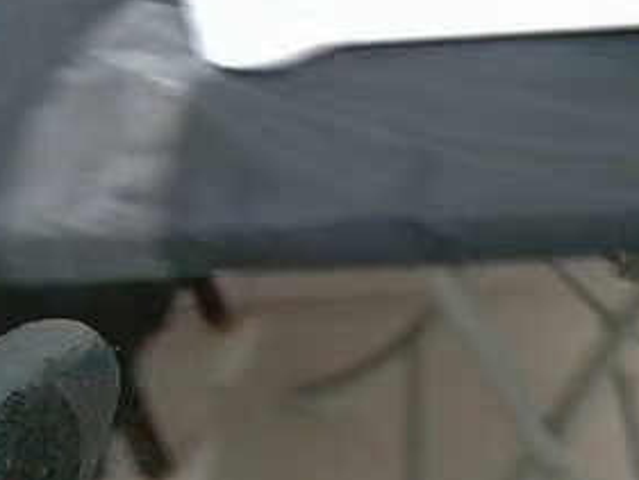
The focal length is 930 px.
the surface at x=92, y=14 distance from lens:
40 cm
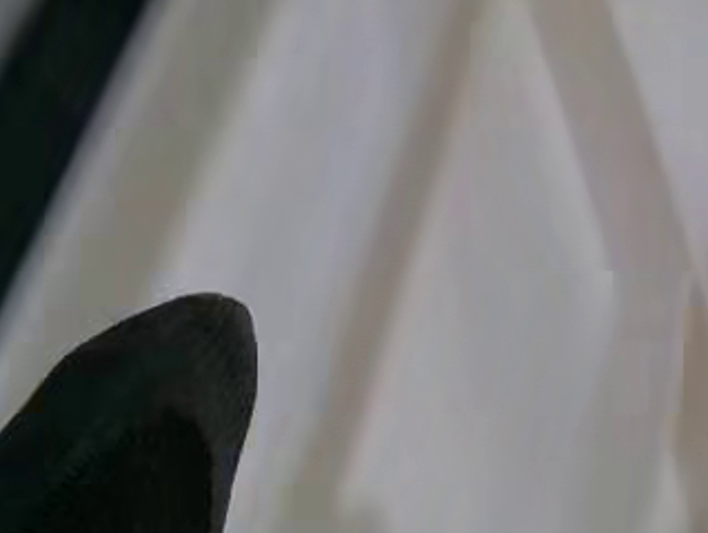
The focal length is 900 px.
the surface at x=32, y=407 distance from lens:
8 cm
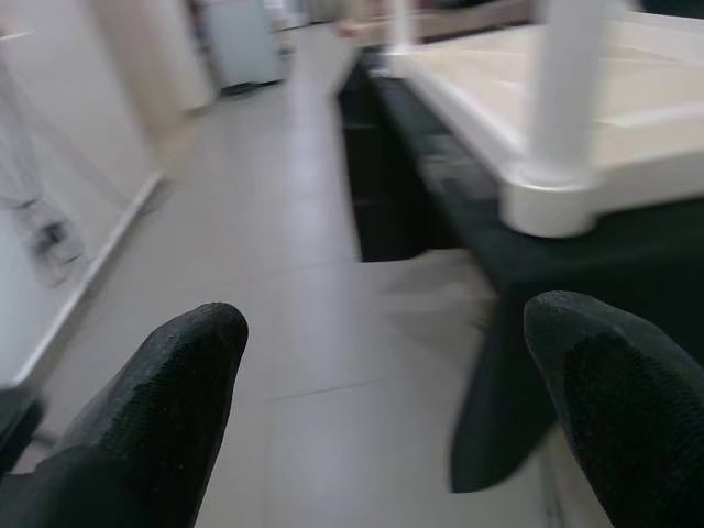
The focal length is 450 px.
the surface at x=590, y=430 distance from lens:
8 cm
